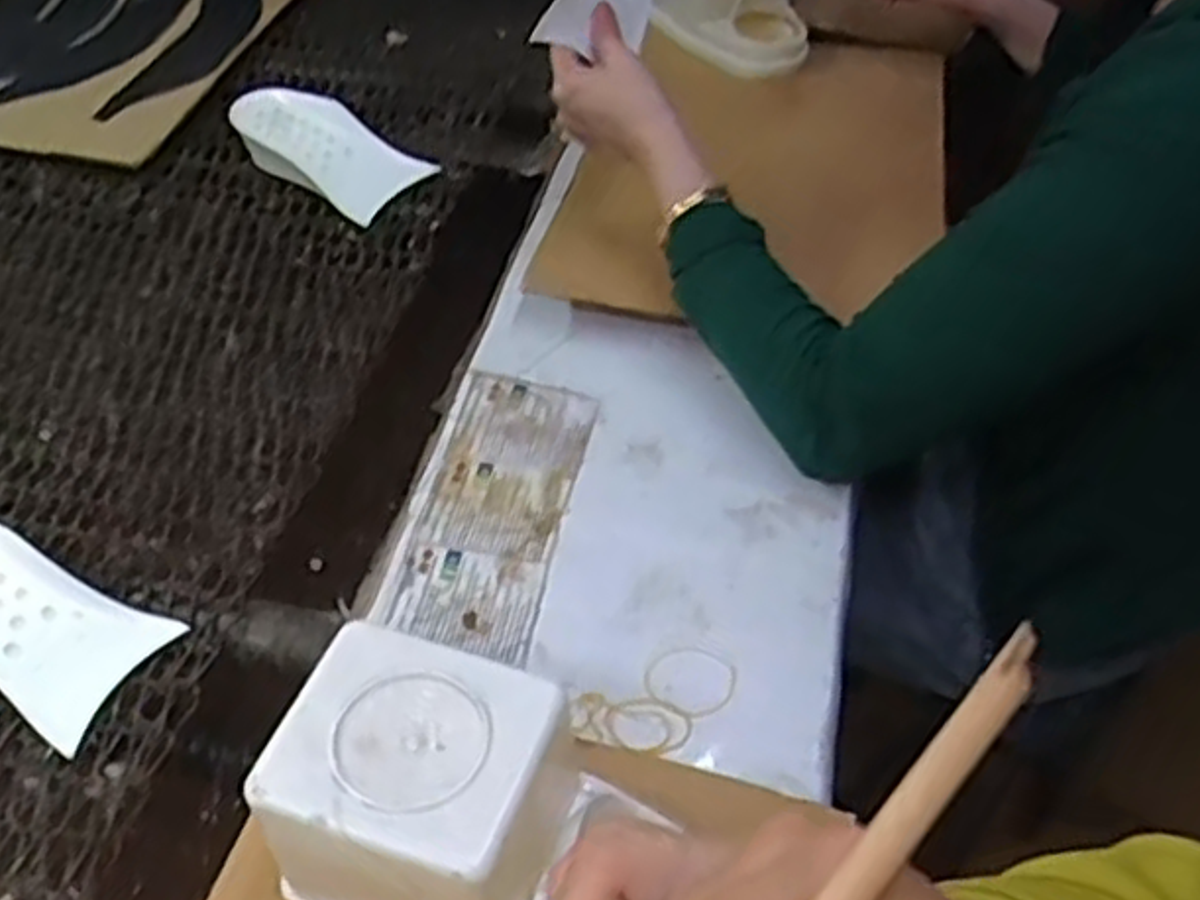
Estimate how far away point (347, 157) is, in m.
0.969
